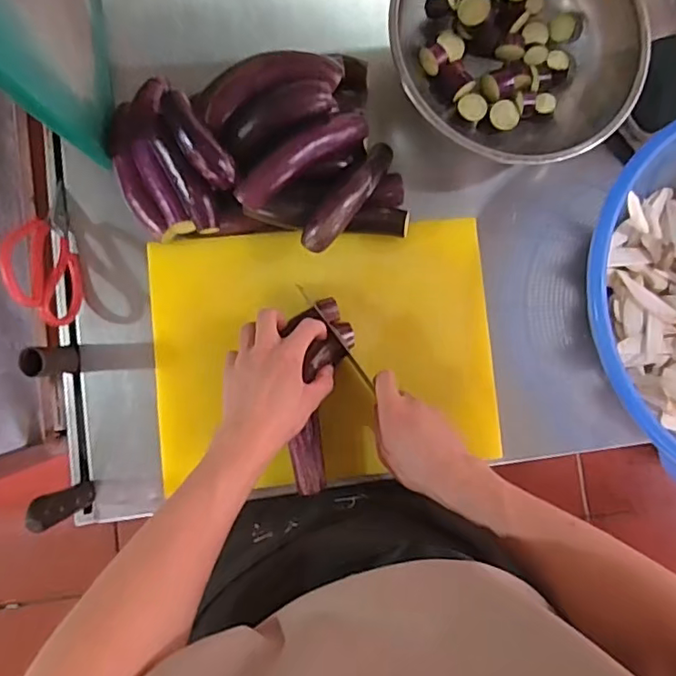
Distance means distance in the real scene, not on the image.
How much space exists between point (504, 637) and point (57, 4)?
687 millimetres

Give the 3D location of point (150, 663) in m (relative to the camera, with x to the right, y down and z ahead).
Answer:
(-0.119, 0.207, 0.375)

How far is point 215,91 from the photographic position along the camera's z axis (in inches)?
23.13

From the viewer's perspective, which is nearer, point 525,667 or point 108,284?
point 525,667

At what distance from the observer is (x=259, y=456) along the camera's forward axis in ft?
1.70

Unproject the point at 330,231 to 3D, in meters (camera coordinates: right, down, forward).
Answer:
(-0.008, -0.119, 0.613)

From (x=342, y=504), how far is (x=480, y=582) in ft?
0.85

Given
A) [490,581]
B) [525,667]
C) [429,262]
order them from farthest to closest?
1. [429,262]
2. [490,581]
3. [525,667]

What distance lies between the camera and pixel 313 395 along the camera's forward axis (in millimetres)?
581

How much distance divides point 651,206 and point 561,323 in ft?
0.61

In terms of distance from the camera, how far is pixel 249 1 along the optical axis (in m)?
0.70

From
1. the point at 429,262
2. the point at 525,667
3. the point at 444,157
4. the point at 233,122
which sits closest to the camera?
the point at 525,667

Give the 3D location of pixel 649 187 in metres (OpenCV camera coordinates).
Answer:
(0.395, -0.191, 0.683)

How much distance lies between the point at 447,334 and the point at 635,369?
0.23 m

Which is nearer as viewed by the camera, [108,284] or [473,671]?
[473,671]

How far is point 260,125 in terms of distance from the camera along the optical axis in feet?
1.97

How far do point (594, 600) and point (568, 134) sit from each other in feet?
1.80

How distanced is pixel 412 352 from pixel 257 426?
23.6cm

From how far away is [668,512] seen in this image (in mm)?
1517

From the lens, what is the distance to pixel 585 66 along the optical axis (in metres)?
0.67

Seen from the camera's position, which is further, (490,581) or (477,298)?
(477,298)

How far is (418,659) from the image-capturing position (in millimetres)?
337

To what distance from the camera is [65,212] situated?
68.6 centimetres
